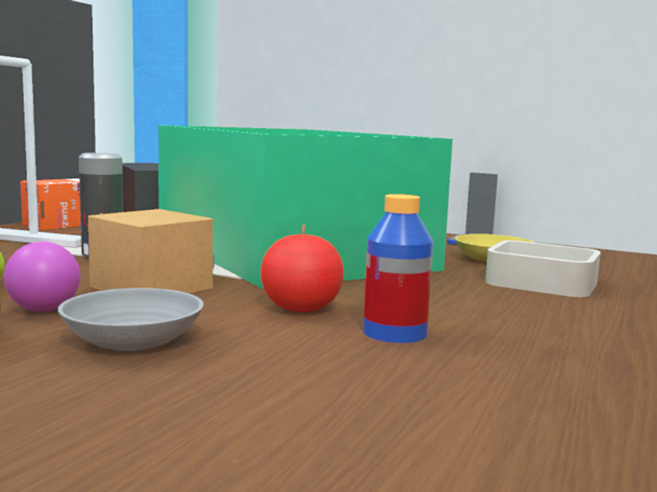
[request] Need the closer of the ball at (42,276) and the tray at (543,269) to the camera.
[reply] The ball.
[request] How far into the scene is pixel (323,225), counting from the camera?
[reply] 79.8 cm.
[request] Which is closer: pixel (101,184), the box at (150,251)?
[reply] The box at (150,251).
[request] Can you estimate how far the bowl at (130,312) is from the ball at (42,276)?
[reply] 8.7 cm.
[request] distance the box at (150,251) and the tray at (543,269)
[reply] 44.1 cm.
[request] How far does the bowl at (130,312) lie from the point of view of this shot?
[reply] 62.3 cm.
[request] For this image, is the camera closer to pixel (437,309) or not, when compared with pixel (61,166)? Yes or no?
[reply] Yes.
